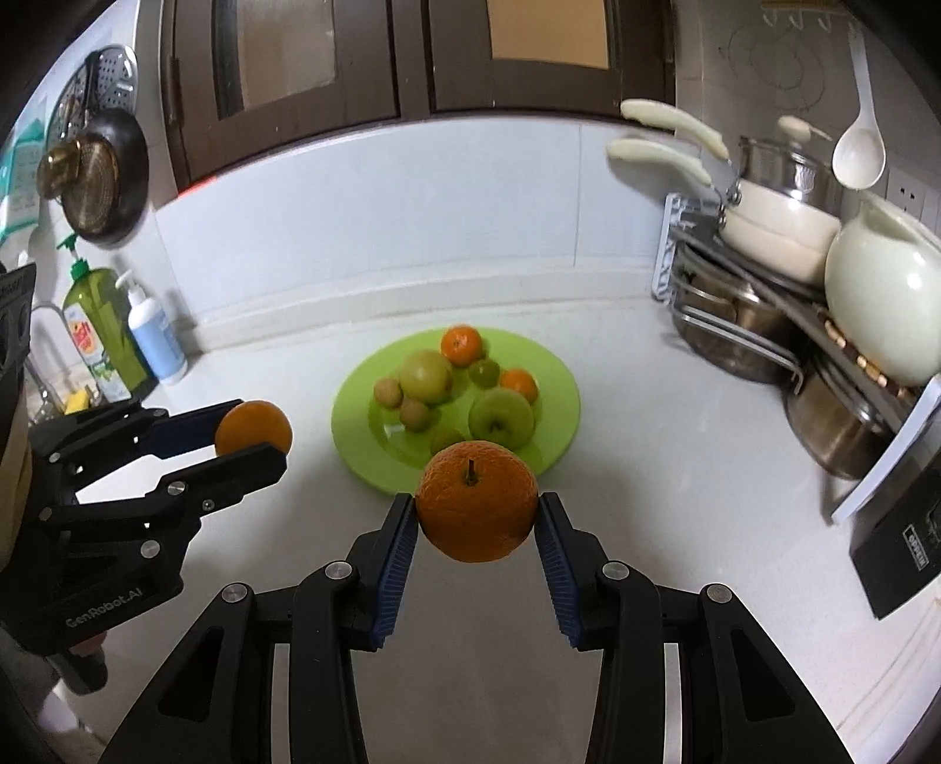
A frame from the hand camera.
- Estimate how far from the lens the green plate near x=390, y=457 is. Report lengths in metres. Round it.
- 0.28 m
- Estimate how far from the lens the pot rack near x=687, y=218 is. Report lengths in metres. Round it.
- 0.38 m
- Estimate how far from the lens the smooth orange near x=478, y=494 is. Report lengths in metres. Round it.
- 0.10 m
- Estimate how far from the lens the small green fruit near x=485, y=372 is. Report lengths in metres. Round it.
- 0.34 m
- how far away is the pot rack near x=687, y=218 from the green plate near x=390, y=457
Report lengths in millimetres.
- 466 mm
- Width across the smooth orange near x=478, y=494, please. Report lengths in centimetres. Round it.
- 4 cm
